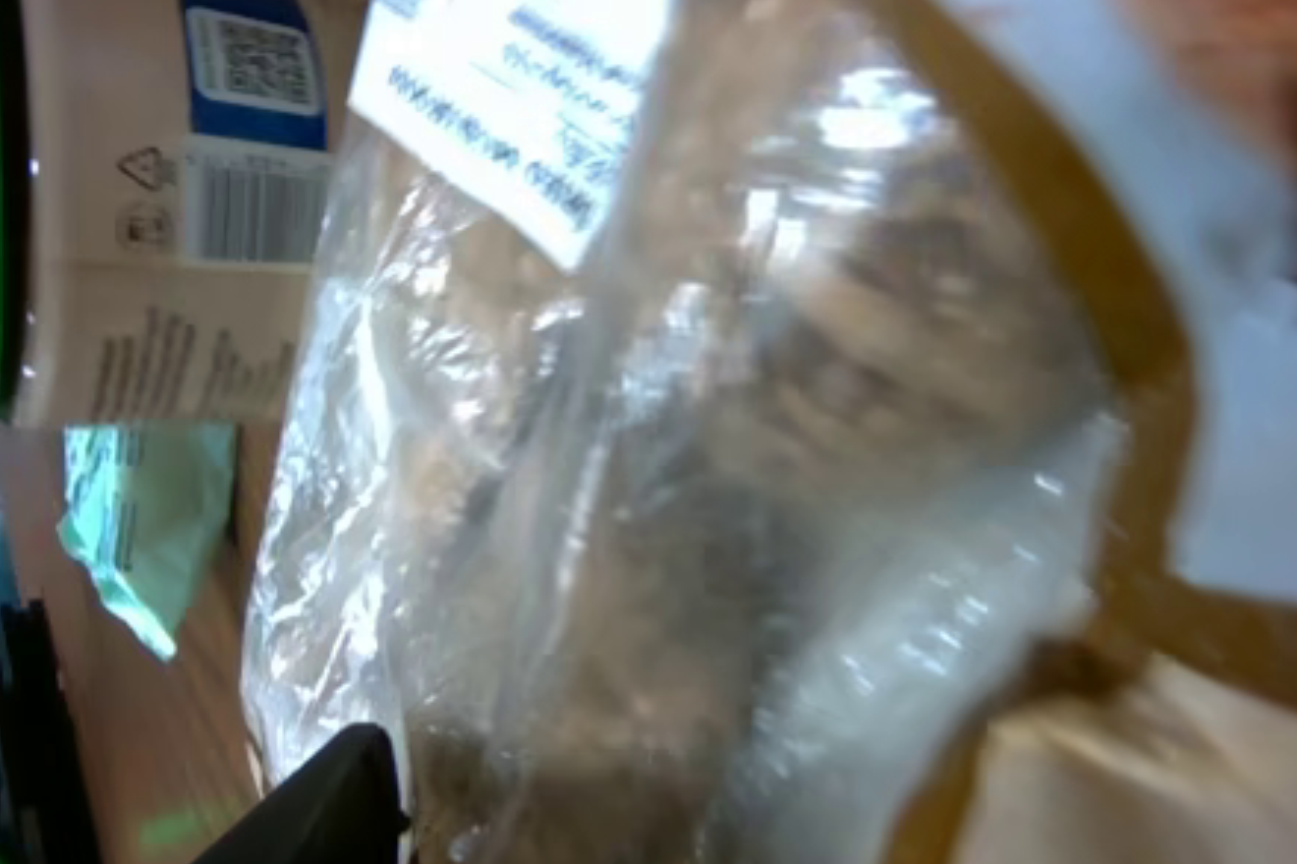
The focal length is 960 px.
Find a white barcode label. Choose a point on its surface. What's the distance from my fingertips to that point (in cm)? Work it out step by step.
Where the fingertips would meet: at (599, 777), depth ≈ 9.5 cm
White barcode label: at (252, 184), depth ≈ 11.7 cm
Ahead = object depth − fingertip depth = 11.7 − 9.5 = 2.2 cm
Right of the fingertips ≈ -4.3 cm
Down from the fingertips ≈ -6.5 cm
Distance = √(ahead² + right² + down²) = √(2.2² + (-4.3)² + (-6.5)²) = 8.1 cm
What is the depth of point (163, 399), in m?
0.127
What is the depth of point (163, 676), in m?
0.297
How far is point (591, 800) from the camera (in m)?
0.090
